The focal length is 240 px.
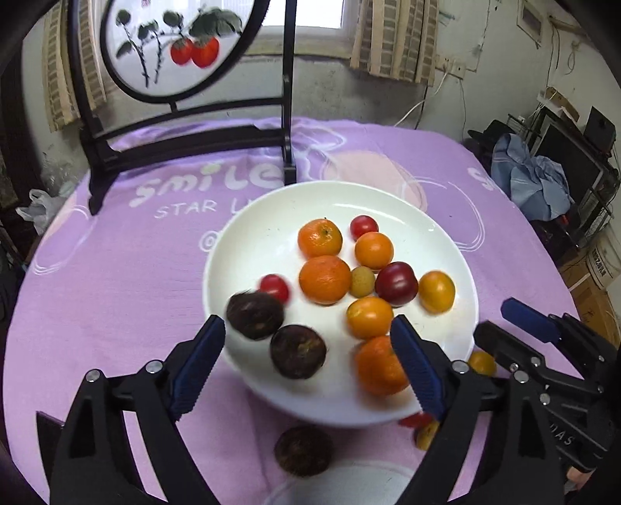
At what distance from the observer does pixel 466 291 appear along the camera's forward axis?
19.9 centimetres

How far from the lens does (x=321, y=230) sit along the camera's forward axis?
220 mm

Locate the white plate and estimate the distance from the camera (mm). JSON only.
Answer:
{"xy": [248, 241], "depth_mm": 235}

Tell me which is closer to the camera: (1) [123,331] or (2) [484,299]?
(1) [123,331]

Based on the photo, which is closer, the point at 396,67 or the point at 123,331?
the point at 123,331

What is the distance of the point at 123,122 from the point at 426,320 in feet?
4.013

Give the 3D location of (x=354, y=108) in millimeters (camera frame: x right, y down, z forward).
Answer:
(206, -637, 875)

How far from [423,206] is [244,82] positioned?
2.758 ft

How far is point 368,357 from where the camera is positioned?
5.88 inches

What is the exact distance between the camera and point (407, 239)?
25.9 cm

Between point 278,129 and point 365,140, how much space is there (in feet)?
0.559

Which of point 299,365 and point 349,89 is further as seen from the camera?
point 349,89

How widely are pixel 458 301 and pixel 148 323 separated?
0.997 ft

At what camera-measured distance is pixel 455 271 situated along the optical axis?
218 mm

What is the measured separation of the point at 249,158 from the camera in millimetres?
352

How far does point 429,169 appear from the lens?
36.2 cm

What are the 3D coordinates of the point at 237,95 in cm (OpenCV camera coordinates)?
(-27.6, -63.7, 76.1)

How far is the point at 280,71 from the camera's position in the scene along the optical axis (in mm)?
713
